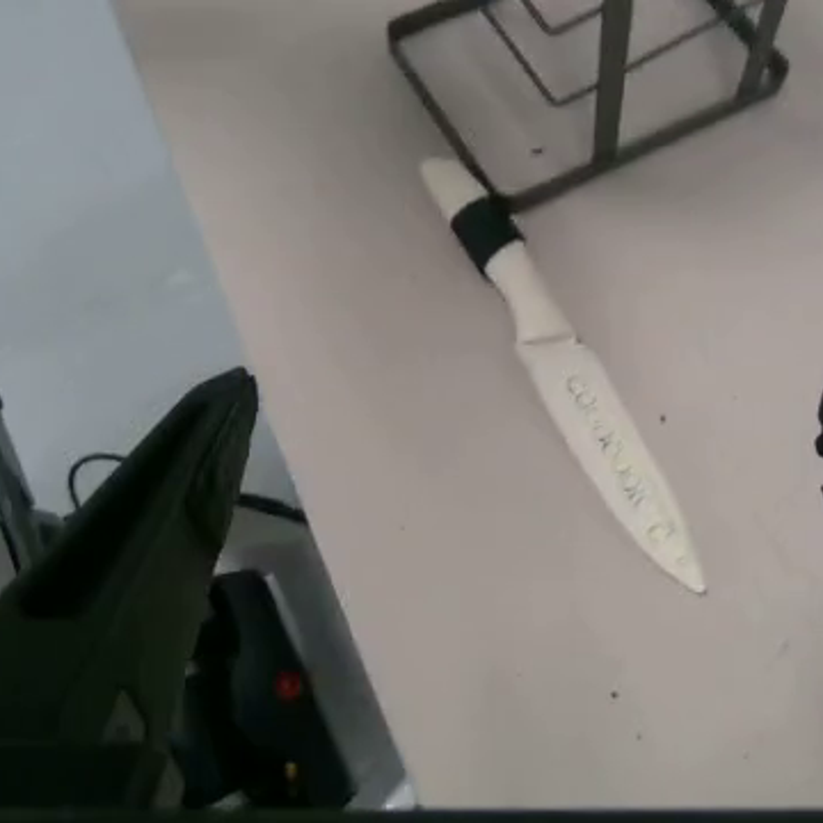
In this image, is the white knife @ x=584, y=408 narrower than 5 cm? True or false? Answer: true
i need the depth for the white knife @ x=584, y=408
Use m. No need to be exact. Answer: Around 0.27 m.
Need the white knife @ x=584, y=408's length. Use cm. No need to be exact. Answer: Looks like 19 cm.
